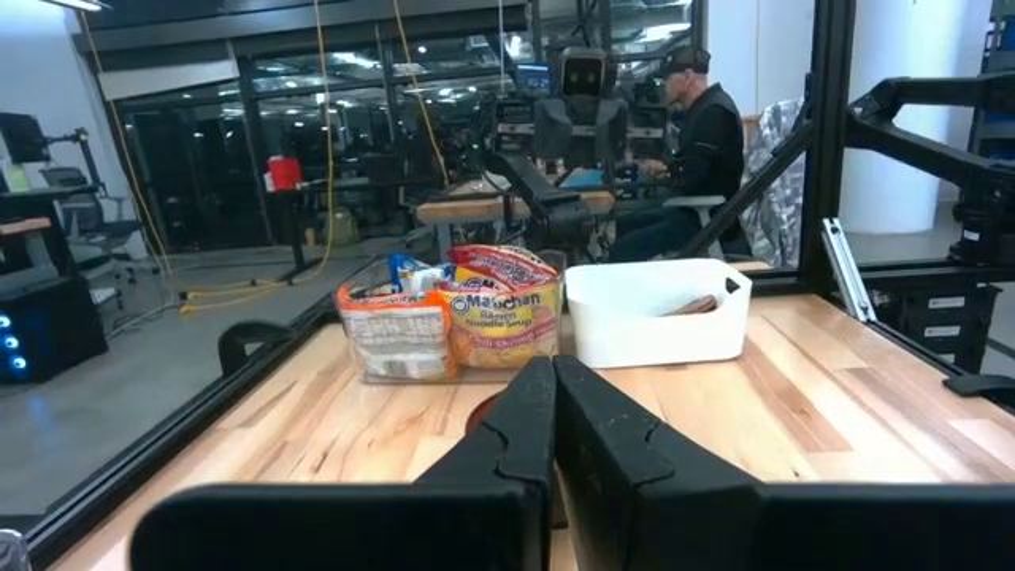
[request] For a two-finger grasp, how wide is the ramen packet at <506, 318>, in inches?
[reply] 4.8 in
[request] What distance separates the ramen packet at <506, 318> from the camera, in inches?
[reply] 22.4 in
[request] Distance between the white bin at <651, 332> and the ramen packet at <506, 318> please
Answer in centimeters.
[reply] 16.1 cm
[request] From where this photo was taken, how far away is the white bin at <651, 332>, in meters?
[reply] 0.570 m
